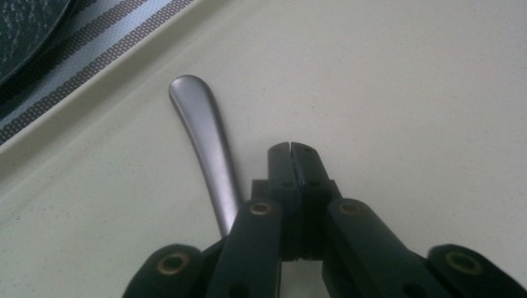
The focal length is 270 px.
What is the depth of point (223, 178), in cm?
11.3
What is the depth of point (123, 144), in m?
0.119
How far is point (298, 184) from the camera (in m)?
0.079
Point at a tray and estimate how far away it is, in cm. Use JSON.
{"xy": [380, 81], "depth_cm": 13.9}
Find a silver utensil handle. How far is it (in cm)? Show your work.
Position in the image: (193, 99)
Opposite edges: (197, 157), (228, 146)
Size in pixels = √((228 - 197)² + (157 - 146)²) = 33 px
Actual size ≈ 1.4 cm
Distance = focal length × actual size / size in pixels = 270 × 1.4 / 33 = 11.5 cm
